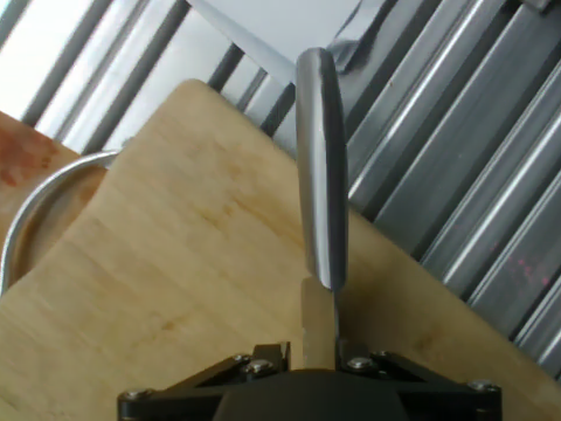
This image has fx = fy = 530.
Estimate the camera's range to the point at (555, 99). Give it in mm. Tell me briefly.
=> Along the camera's viewing axis, the point at (555, 99) is 301 mm out.
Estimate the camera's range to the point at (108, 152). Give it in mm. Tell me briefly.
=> Along the camera's viewing axis, the point at (108, 152) is 314 mm out.
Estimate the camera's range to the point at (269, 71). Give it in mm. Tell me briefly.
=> Along the camera's viewing axis, the point at (269, 71) is 306 mm out.
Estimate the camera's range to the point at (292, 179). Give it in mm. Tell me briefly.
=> Along the camera's viewing axis, the point at (292, 179) is 299 mm out.
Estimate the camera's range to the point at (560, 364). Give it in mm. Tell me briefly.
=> Along the camera's viewing axis, the point at (560, 364) is 319 mm out.
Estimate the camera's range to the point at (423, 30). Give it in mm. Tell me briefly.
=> Along the camera's viewing axis, the point at (423, 30) is 302 mm out.
